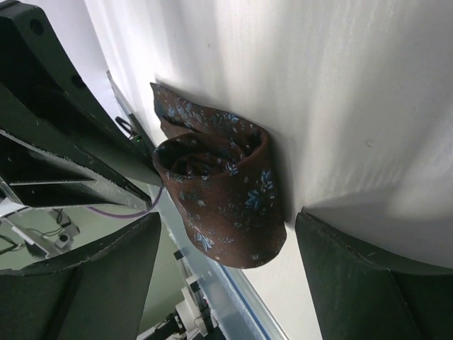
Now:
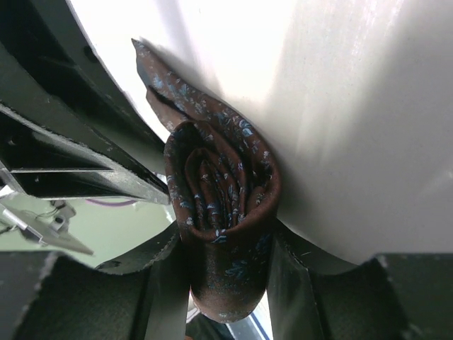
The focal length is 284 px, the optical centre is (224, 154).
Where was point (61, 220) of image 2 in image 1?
[65, 238]
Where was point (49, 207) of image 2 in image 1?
[55, 226]
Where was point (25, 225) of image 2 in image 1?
[33, 241]
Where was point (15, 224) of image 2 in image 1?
[22, 241]
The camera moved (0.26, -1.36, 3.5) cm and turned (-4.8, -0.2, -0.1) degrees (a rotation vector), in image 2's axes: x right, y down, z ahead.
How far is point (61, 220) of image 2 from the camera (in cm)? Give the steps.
Match in image 1: (65, 238)
Lens distortion: small
With the camera's turn undone = (65, 238) rotated by (4.8, 0.2, 0.1) degrees = (69, 212)
Disparity in x = 69 - 61 = 8 px, too small to triangulate
Estimated depth ≈ 71.7 cm
